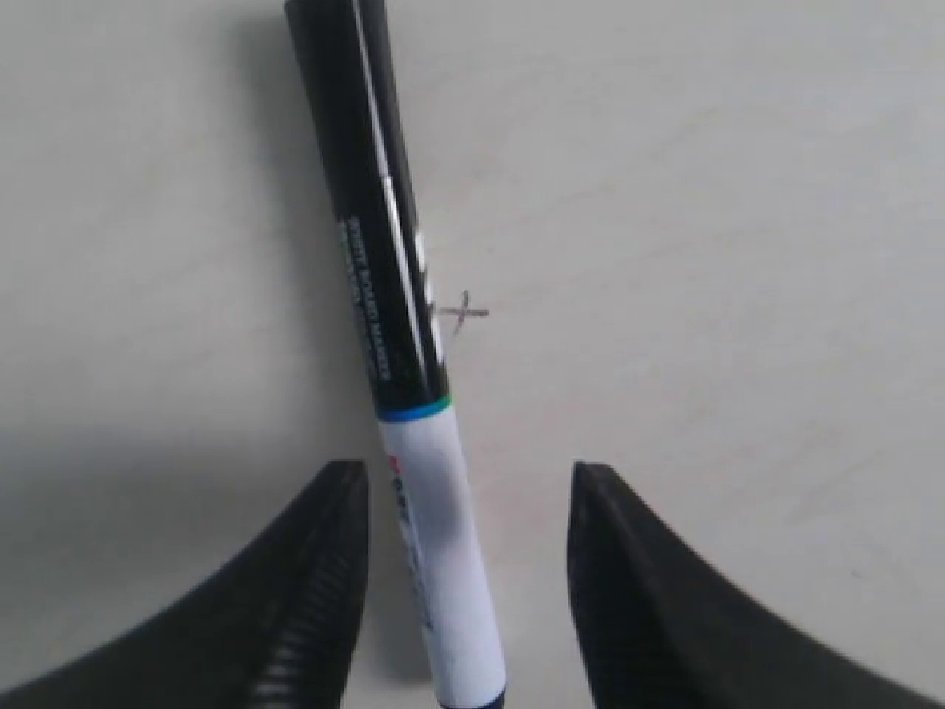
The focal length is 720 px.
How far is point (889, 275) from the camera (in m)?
0.143
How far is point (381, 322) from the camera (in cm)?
12.5
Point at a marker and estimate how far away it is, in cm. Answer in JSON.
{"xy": [340, 36], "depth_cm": 11.8}
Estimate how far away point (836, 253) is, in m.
0.142
